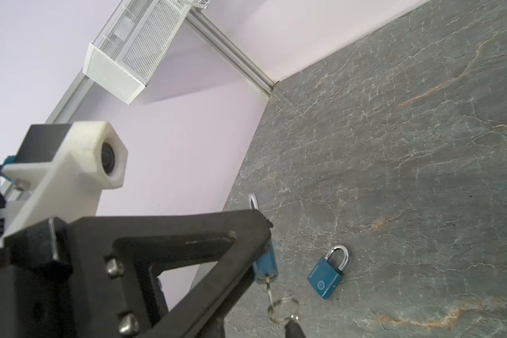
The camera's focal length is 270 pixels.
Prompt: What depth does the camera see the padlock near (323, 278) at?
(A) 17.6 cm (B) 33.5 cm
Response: B

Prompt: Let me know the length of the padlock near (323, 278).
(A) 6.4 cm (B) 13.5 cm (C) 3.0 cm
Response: A

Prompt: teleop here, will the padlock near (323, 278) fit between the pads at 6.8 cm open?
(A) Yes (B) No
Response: A

